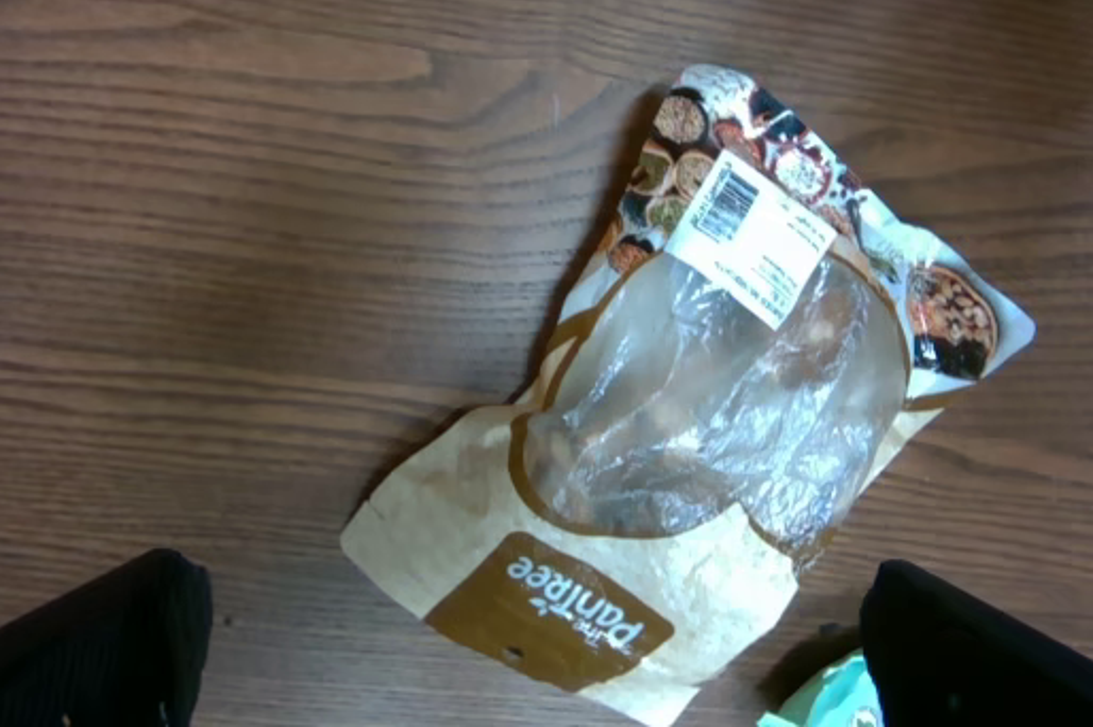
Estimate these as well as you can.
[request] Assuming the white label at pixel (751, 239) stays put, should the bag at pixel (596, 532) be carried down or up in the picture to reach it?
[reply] Up
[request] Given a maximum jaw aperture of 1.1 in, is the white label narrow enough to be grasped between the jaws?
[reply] No
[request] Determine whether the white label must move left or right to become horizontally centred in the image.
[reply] Left
